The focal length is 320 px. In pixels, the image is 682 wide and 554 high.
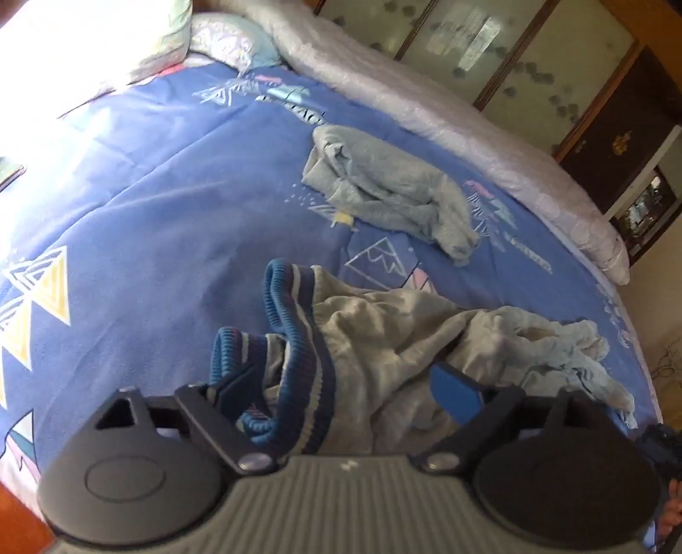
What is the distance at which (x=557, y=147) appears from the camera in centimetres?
174.1

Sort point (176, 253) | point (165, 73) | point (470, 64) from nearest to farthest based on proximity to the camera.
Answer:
1. point (176, 253)
2. point (165, 73)
3. point (470, 64)

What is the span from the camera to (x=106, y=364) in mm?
161

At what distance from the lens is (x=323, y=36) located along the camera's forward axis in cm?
87.1

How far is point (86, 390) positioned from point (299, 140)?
45.7 cm

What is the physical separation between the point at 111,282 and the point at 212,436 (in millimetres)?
204

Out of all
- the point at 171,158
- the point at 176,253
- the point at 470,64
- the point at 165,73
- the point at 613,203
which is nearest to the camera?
the point at 176,253

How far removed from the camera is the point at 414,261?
0.386 meters

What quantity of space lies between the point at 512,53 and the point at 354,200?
6.930ft

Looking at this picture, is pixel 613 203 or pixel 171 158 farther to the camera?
pixel 613 203

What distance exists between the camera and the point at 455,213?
0.428 m

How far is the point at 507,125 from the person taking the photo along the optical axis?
177.8 cm

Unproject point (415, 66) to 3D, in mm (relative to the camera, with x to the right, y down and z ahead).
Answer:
(457, -1545, 1715)

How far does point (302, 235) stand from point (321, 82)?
0.678 m

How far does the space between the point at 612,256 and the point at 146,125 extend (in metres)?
1.436

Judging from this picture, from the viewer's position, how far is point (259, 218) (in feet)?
1.048

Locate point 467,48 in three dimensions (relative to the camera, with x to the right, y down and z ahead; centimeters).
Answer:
(79.0, -162.4, 151.9)

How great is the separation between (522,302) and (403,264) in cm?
24.9

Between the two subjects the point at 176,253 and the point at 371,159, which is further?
the point at 371,159

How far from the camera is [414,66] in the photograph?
5.619 feet

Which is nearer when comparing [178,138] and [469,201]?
[178,138]

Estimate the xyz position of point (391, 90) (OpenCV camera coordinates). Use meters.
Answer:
(0.123, -0.576, 0.759)

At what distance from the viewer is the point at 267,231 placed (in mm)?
311
